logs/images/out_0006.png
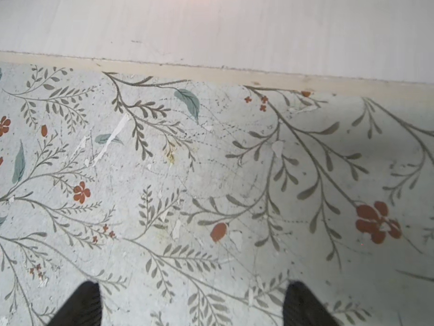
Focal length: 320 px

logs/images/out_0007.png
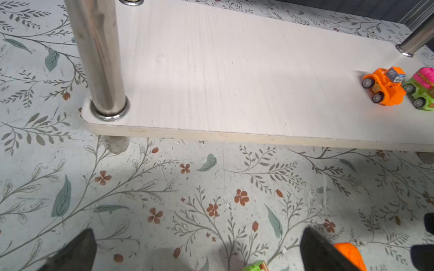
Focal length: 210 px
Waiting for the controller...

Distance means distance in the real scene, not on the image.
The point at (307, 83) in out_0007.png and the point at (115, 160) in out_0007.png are 235mm apart.
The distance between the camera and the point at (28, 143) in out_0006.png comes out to 243mm.
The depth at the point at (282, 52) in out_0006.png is 122mm.
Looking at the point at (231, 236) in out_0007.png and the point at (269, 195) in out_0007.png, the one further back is the point at (269, 195) in out_0007.png.
